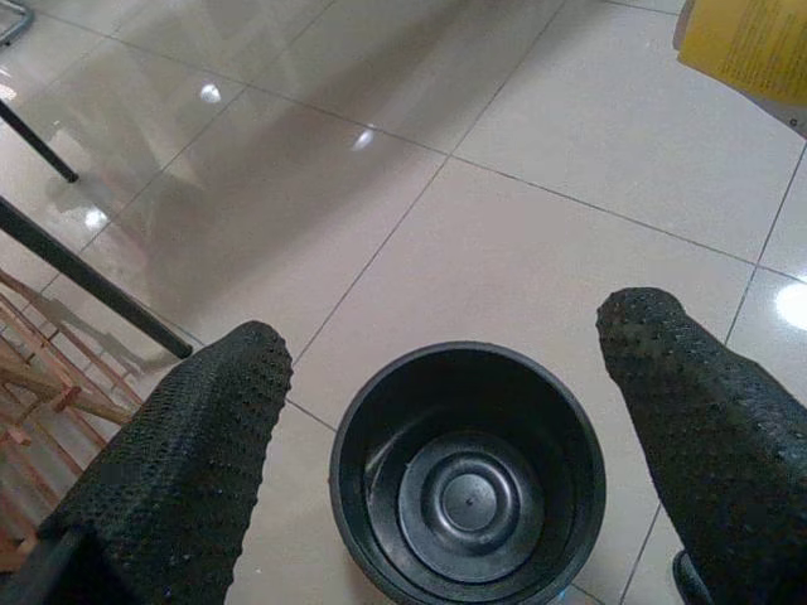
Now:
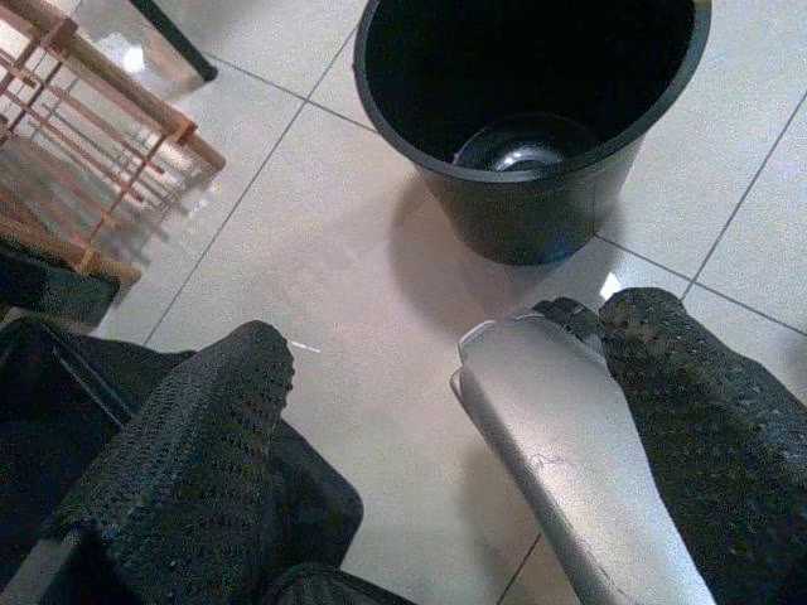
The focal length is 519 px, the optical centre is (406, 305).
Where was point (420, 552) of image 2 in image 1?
out of view
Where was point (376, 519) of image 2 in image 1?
out of view
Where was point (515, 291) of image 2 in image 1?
out of view
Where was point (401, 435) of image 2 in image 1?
out of view
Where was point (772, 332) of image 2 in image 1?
out of view
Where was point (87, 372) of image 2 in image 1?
out of view
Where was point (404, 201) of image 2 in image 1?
hidden
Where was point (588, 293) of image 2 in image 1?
out of view
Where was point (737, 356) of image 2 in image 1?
on the gripper
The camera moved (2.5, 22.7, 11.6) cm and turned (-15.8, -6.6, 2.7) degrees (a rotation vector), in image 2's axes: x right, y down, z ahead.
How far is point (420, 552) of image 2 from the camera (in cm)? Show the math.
Match in image 1: out of view, so can't triangulate
Depth by eye ≈ 55.6 cm
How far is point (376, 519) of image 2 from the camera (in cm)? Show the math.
Match in image 1: out of view, so can't triangulate
Depth by eye ≈ 57.7 cm
